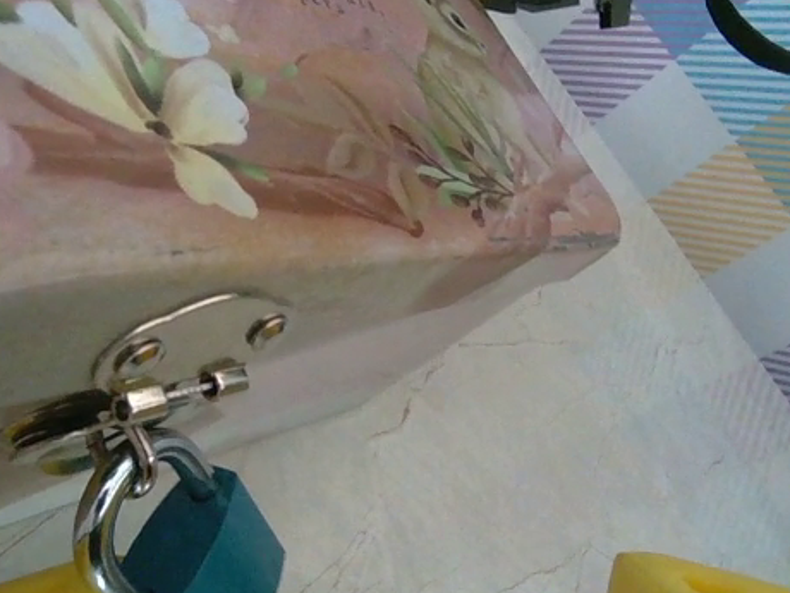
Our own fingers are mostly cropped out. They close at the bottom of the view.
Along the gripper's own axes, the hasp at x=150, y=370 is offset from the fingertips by 2.4 cm to the left, 3.7 cm up and 0.5 cm back.
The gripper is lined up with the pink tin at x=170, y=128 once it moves 2.0 cm to the left and 6.2 cm up.
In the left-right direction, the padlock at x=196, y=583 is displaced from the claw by 2.0 cm to the left.
